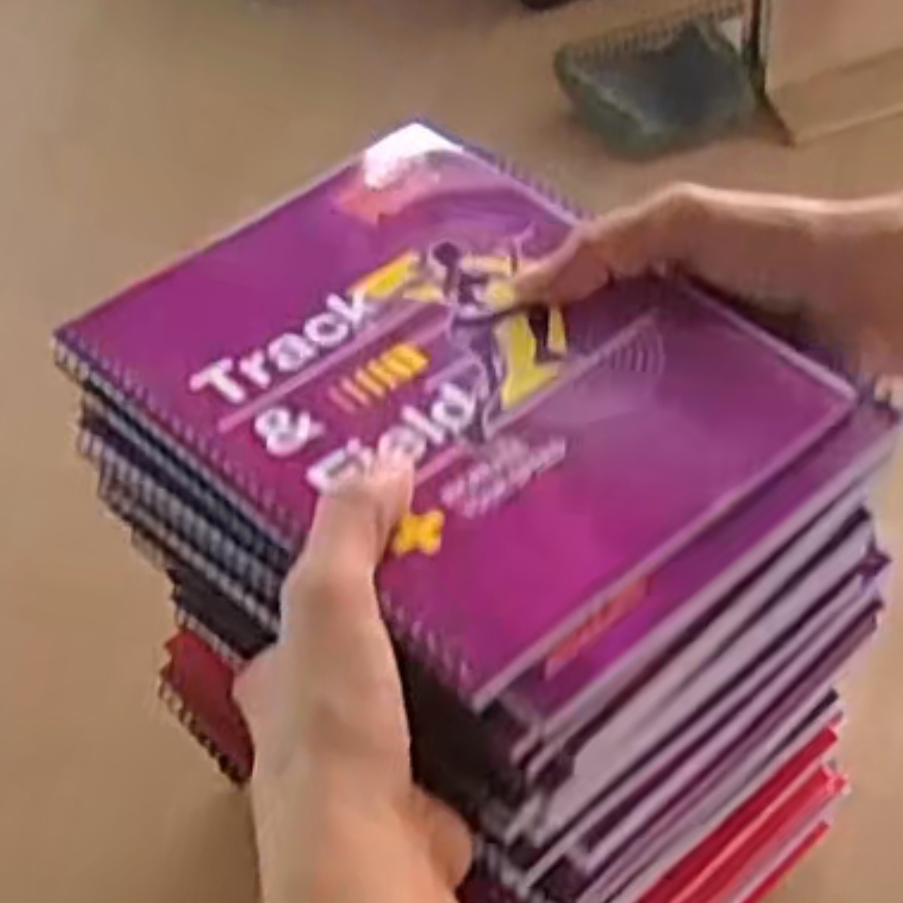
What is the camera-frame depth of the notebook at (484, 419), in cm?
42.0
